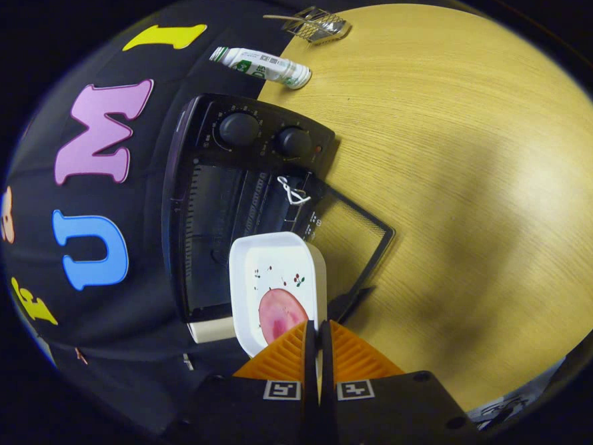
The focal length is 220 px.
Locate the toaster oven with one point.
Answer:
(236, 206)

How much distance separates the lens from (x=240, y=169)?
0.219 metres

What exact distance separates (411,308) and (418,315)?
13 millimetres

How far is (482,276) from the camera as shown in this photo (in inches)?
5.55

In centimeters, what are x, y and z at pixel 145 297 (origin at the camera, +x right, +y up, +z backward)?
(-60.2, -31.4, -65.5)

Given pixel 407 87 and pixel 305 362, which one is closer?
pixel 305 362

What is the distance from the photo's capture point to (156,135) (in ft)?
1.547

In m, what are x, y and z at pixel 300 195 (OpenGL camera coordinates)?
(0.004, 0.038, -0.263)

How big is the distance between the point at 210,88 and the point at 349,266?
0.635 meters

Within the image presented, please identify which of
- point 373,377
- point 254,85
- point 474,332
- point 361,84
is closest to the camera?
point 373,377

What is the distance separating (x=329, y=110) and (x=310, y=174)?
126mm

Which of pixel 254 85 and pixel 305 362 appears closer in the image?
pixel 305 362

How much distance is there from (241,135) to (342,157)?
0.452 ft

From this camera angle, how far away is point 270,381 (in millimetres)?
63

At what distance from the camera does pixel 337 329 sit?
0.125 metres

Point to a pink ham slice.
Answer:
(279, 313)

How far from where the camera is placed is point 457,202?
162 mm

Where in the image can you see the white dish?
[276, 273]

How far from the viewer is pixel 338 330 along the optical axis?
0.402ft

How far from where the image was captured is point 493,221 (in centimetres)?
13.4
